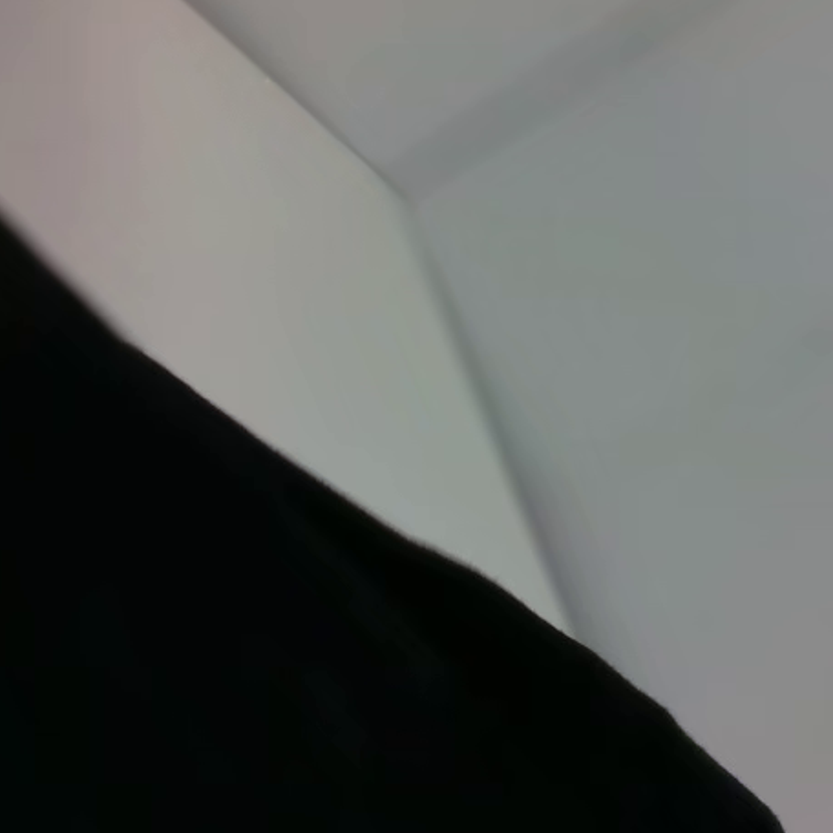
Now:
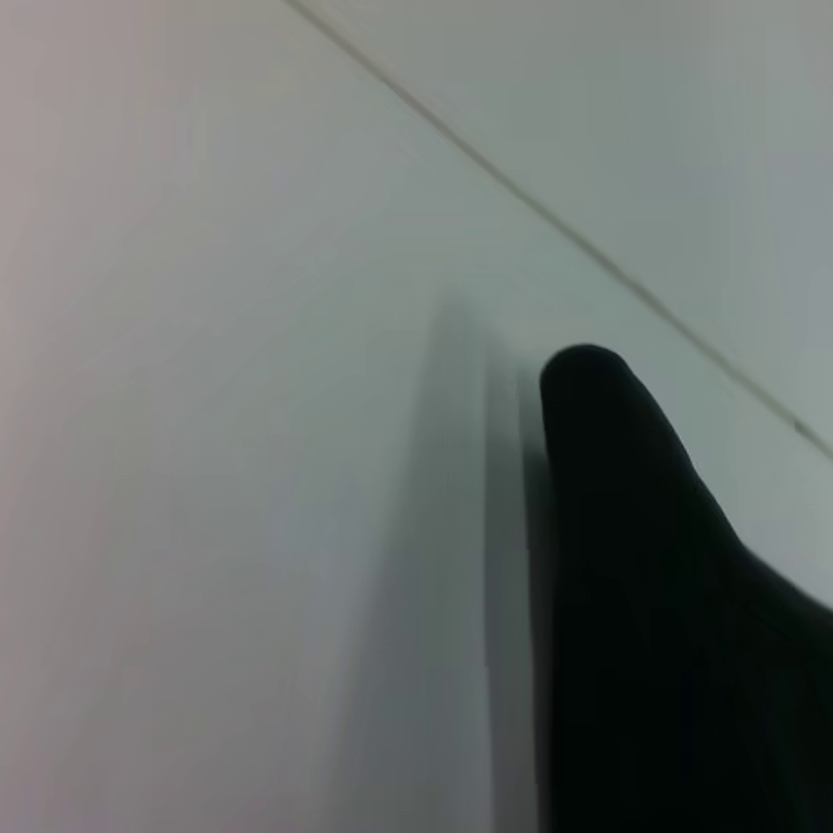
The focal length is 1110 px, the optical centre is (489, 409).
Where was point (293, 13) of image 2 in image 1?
out of view
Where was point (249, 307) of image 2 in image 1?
out of view
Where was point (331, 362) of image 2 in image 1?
out of view
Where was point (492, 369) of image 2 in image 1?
out of view
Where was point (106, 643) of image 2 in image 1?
out of view
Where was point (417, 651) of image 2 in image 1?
out of view
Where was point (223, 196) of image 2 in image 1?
out of view
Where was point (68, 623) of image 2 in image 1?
out of view
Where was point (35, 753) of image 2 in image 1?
out of view
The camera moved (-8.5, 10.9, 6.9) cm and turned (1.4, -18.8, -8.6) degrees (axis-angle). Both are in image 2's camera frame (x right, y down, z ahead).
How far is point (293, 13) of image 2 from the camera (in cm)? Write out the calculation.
In image 1: out of view, so can't triangulate
Depth by eye ≈ 26.1 cm
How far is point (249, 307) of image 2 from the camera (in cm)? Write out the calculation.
In image 1: out of view, so can't triangulate
Depth by eye ≈ 20.8 cm
